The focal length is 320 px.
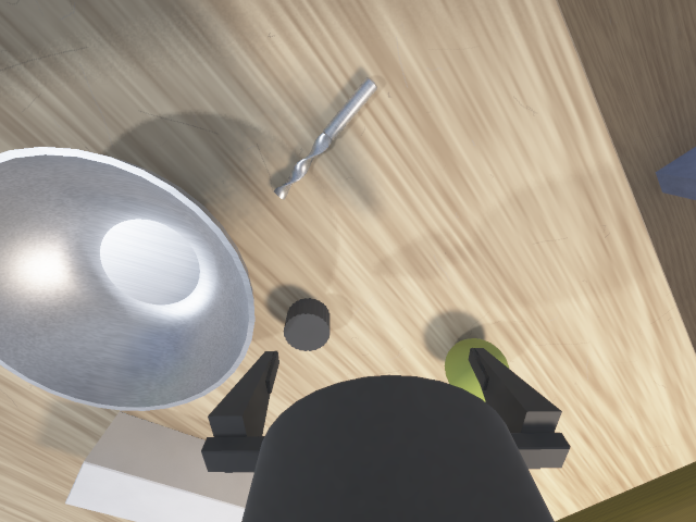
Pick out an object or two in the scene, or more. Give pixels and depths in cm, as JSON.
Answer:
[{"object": "block", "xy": [156, 477], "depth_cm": 23.3}, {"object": "bowl", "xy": [115, 283], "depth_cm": 20.5}, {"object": "cap", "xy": [307, 324], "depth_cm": 20.7}, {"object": "ball", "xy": [461, 365], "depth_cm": 21.3}]

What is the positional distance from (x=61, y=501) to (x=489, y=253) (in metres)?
0.439

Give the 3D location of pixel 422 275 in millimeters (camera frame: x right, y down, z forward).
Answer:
(51, 10, 218)

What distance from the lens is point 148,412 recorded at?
0.847 feet

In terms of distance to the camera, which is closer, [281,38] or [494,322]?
[281,38]

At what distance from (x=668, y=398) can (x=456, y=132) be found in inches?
12.14

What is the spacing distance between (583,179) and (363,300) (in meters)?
0.156

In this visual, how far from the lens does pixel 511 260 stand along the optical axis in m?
0.216

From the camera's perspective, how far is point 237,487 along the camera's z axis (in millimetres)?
258

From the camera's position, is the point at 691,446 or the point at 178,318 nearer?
the point at 178,318

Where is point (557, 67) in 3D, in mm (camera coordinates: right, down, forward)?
(111, -102, 170)

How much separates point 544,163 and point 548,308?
0.107m

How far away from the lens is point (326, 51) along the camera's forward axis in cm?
16.2

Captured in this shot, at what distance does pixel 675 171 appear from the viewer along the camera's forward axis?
1.051 m

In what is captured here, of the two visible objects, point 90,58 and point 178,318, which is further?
point 178,318

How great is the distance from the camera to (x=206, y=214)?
0.143 meters

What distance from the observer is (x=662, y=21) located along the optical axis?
0.924 m

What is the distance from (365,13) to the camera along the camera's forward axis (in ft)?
0.512
